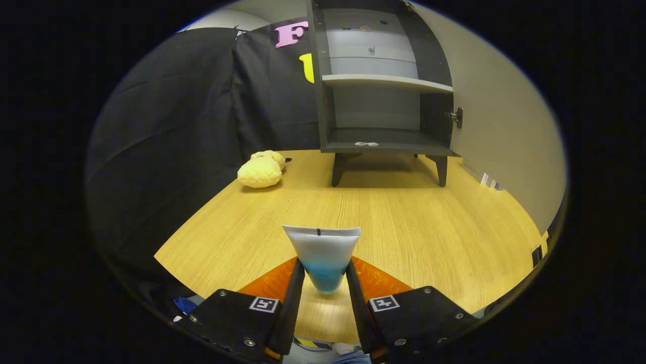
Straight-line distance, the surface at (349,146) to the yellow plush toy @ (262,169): eight centimetres.
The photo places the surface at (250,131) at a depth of twenty-six centimetres.
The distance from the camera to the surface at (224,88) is twenty-one centimetres.
